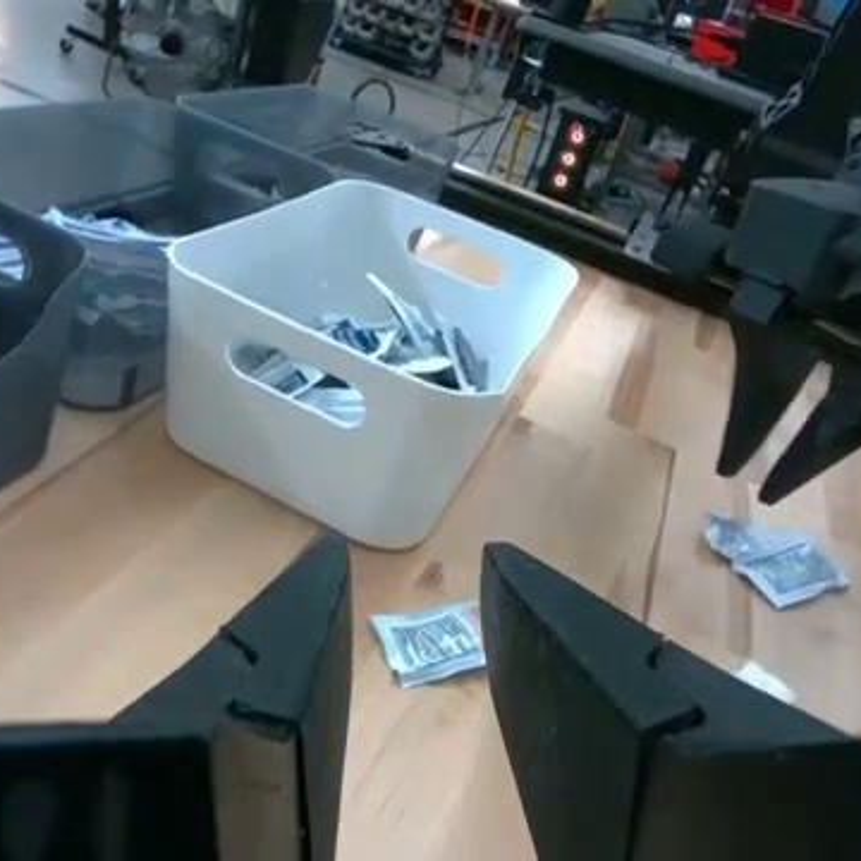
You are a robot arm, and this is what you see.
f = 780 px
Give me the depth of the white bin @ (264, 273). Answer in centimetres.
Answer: 37.5 cm
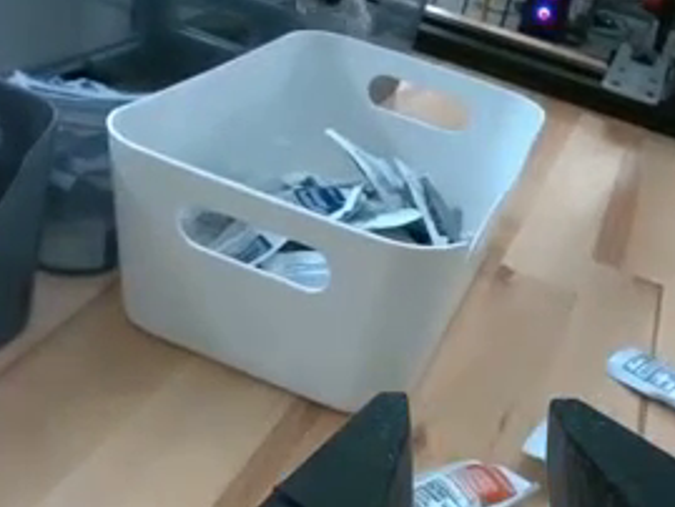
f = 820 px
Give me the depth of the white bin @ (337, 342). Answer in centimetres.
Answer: 28.0 cm
